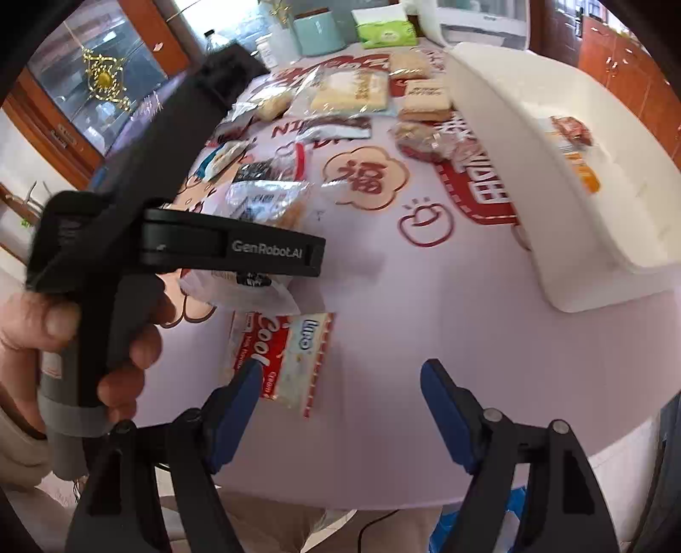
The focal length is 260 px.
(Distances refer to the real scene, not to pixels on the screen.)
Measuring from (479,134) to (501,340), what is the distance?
0.641 ft

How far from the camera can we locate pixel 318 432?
14.9 cm

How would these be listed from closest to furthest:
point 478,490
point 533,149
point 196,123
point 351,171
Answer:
1. point 478,490
2. point 196,123
3. point 533,149
4. point 351,171

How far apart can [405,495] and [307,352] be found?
4.56 inches

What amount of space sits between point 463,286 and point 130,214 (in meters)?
0.184

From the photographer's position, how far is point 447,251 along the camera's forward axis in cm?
17.6

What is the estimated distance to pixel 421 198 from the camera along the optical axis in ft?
0.652

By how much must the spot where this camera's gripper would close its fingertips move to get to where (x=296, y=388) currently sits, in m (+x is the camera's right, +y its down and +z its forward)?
(-0.031, 0.027, 0.034)

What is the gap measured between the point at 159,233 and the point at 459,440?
0.123 m

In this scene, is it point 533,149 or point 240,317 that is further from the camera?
point 240,317

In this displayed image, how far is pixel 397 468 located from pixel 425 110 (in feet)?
1.095

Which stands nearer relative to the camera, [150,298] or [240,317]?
[150,298]

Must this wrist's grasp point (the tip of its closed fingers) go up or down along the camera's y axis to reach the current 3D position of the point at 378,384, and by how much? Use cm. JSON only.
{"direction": "down", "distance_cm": 2.1}

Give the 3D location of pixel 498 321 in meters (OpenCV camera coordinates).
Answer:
(0.103, 0.019, 0.149)

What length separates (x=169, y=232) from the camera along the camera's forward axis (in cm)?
7.3

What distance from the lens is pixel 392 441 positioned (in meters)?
0.137

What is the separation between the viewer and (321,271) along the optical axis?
0.194 m

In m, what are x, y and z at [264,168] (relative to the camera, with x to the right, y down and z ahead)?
(-0.080, -0.130, 0.242)

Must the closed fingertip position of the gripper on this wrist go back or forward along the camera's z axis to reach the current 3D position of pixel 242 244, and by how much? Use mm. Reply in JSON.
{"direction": "back", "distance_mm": 32}

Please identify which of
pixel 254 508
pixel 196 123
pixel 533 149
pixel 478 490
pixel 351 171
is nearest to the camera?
pixel 478 490

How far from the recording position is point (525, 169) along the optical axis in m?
0.131

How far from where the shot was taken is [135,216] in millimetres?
63

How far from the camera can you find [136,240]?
0.213 ft

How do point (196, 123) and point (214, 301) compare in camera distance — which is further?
point (214, 301)

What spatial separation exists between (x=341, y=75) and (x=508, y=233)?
301 millimetres

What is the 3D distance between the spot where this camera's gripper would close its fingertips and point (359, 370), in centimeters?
3.4

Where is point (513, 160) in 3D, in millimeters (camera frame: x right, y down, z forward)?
(128, -99, 144)
